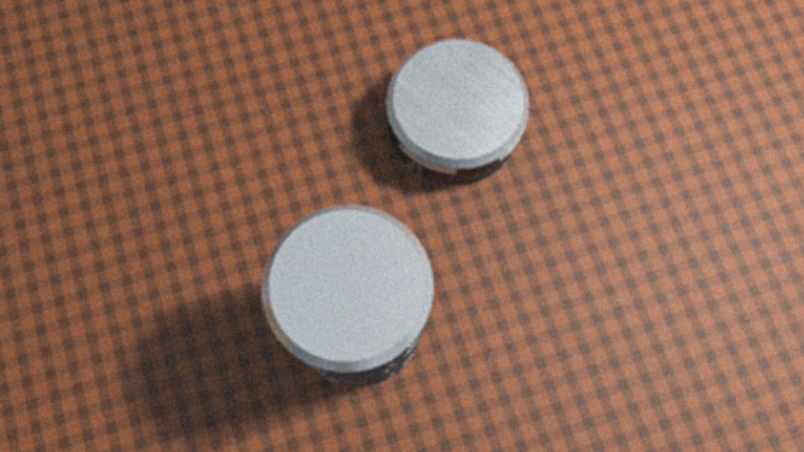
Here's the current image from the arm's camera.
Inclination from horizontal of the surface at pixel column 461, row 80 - 0 degrees
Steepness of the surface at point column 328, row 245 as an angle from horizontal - 0 degrees
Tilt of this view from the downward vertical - 19 degrees
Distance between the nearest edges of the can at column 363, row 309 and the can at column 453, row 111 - 6.3 cm
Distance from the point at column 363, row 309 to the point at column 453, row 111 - 15.9 cm
